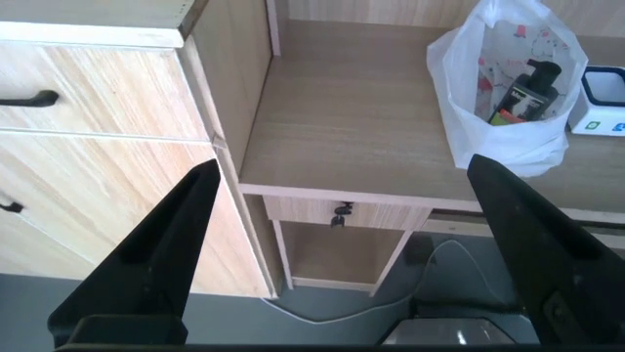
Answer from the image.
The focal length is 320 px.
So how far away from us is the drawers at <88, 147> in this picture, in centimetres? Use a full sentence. The camera is separated from the drawers at <88, 147> by 41.7 cm.
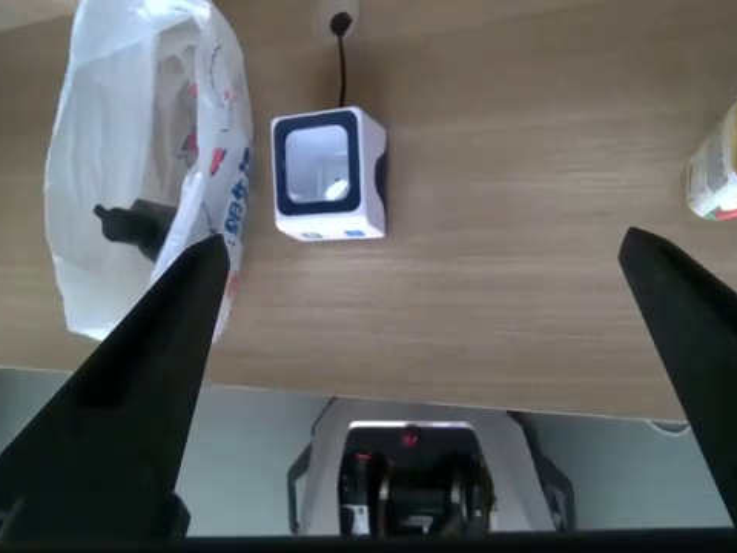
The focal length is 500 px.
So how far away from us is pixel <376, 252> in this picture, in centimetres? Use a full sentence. The camera is separated from pixel <376, 252> by 48.6 cm.
